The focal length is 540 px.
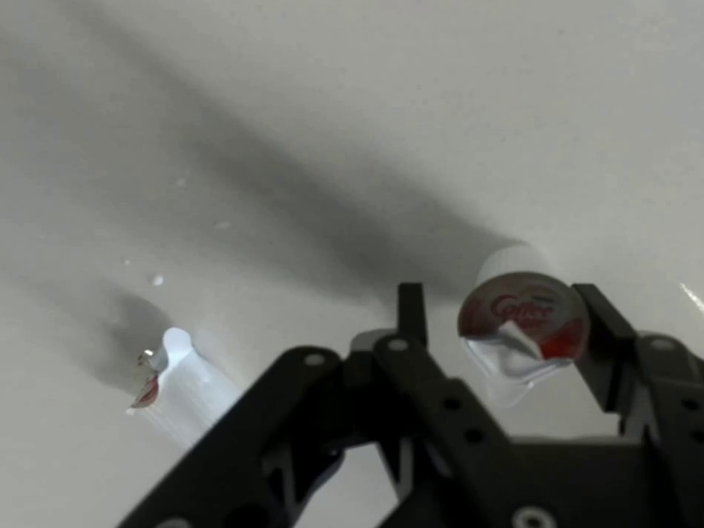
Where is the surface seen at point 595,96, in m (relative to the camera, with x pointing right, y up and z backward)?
(0.067, 0.046, -0.145)

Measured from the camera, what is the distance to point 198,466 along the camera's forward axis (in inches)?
3.50

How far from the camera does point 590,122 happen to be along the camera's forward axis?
0.148 metres

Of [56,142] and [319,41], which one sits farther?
[56,142]

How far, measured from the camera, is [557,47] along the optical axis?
0.141 meters

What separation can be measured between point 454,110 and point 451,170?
0.70 inches

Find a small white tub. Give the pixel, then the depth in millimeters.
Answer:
(193,394), 194 millimeters

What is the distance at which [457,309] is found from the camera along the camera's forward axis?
18.2 cm

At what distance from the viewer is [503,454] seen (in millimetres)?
80

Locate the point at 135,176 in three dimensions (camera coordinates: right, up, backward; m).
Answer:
(-0.068, 0.028, -0.178)

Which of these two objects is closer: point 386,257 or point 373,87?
point 373,87

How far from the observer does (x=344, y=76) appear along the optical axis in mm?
153

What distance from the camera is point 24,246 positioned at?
19.7 cm

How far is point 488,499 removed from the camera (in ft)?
0.232

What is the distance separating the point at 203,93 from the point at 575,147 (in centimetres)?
10.9

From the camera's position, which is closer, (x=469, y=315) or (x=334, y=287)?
(x=469, y=315)

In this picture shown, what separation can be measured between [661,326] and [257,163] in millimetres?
141

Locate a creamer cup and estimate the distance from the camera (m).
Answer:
[524,316], 0.137 m
